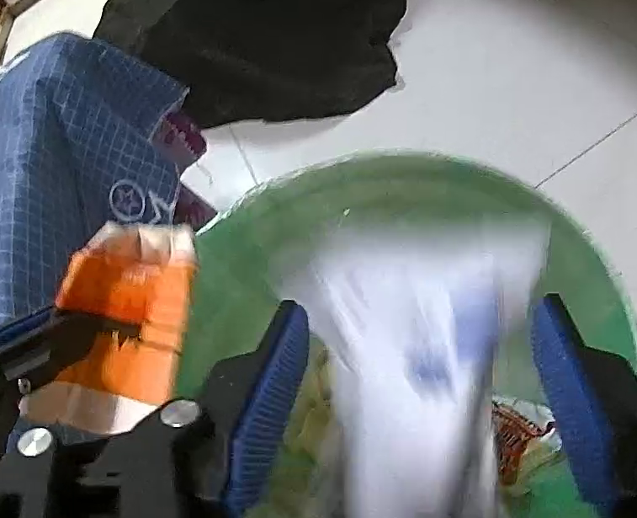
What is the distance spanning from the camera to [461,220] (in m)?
0.256

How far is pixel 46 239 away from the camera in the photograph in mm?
344

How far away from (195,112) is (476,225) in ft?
3.240

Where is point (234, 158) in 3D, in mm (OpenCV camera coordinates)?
(-179, -203, 1059)

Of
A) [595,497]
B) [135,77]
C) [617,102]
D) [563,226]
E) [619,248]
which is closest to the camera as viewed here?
[595,497]

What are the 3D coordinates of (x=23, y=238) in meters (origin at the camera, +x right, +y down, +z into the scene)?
(-0.212, -0.007, 0.326)

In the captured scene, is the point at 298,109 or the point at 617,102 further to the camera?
the point at 298,109

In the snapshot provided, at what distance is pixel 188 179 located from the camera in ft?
3.537

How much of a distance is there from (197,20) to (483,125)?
0.629m

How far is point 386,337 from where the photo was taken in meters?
0.139

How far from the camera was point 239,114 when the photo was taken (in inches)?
43.07

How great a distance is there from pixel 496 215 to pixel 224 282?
0.151 metres

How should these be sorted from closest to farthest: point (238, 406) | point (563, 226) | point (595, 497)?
1. point (595, 497)
2. point (238, 406)
3. point (563, 226)

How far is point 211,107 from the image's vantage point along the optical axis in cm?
109.3

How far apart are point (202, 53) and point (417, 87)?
454 millimetres

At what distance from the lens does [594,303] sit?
0.192 metres

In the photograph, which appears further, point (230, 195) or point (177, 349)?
point (230, 195)

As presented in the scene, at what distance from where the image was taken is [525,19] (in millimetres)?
954

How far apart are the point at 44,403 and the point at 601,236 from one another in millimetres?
724

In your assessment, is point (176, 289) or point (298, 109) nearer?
point (176, 289)

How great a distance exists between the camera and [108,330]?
0.178 meters

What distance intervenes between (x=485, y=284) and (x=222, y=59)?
0.991 metres

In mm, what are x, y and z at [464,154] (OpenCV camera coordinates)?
(249, -178, 850)
